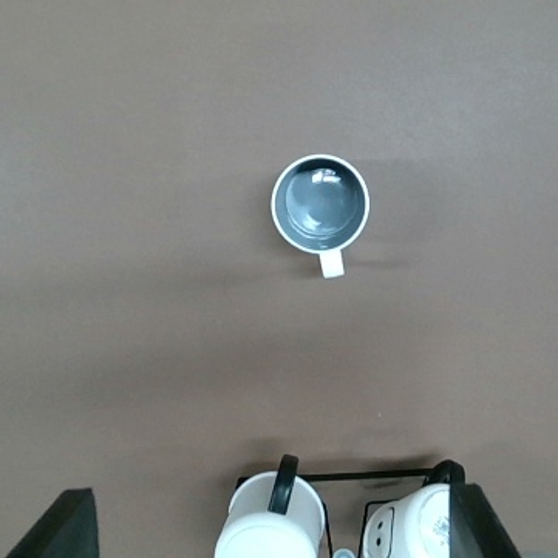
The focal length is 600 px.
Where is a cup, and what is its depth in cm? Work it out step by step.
Pixel: (266, 555)
Endpoints: (227, 517), (318, 548)
Apparent size = √((318 - 227)² + (548 - 517)²) = 96 px
Physical size ≈ 8.2 cm
Distance = focal length · physical size / apparent size = 600 · 8.2 / 96 = 51.2 cm
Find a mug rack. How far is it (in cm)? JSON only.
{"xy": [413, 473], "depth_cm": 63.6}
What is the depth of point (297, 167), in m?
0.548
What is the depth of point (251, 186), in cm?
59.5
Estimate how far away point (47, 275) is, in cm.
62.0
